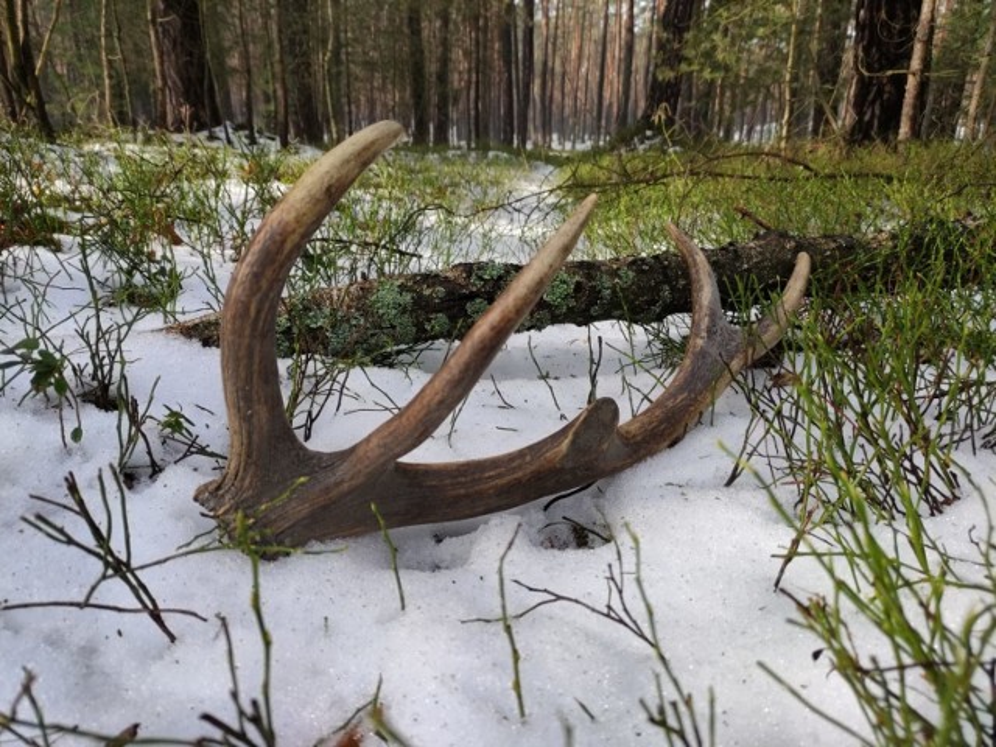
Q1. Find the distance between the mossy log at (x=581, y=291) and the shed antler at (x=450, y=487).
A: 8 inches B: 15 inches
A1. B: 15 inches

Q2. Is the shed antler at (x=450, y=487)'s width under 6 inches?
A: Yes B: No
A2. B: No

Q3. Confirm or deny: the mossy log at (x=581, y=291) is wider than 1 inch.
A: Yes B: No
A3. A: Yes

